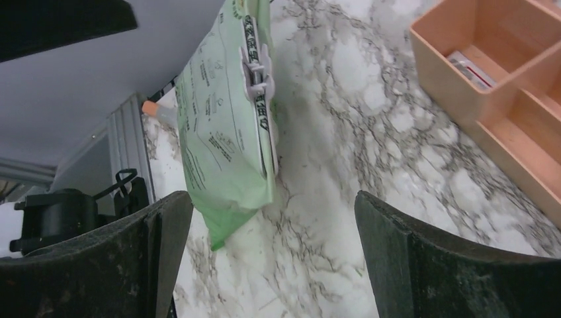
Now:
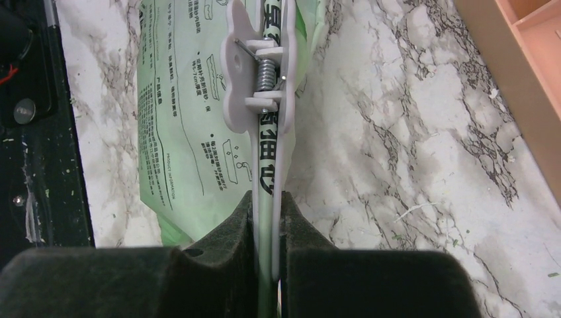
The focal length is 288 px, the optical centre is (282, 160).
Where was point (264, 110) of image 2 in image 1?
moved
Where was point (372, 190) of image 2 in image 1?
out of view
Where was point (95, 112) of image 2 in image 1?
[189, 296]
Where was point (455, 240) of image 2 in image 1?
out of view
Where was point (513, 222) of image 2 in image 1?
out of view
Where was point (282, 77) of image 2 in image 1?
moved
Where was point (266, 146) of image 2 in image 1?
moved
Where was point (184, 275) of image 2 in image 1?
on the gripper
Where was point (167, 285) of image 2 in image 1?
on the gripper
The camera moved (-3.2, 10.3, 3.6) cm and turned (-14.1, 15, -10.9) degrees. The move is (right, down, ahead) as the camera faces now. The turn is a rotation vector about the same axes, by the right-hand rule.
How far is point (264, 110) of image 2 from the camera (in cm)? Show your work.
Same point in image 1: it moved, so can't triangulate
Estimated depth ≈ 10.2 cm
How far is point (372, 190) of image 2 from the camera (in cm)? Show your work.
Same point in image 1: out of view, so can't triangulate
Estimated depth ≈ 24.5 cm
